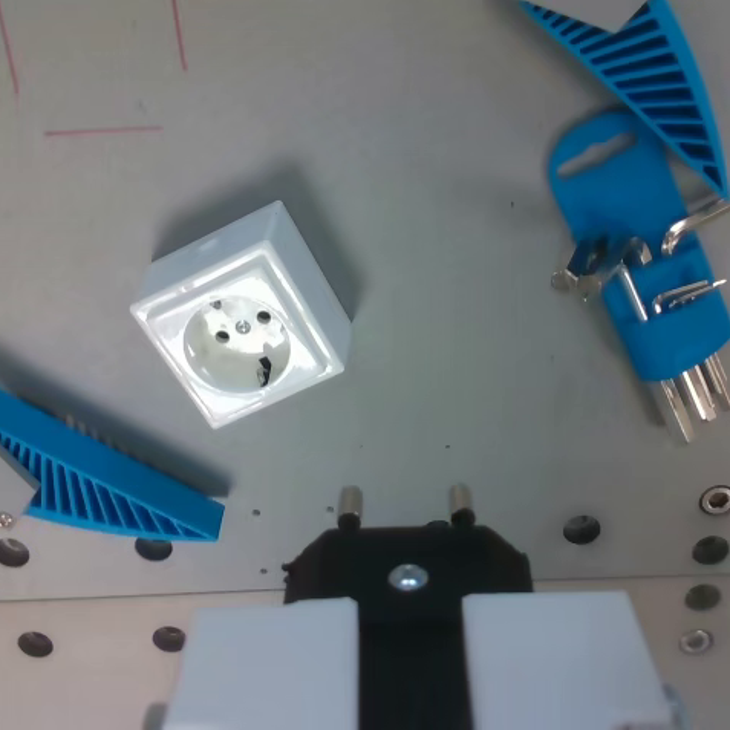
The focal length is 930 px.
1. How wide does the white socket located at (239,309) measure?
71 mm
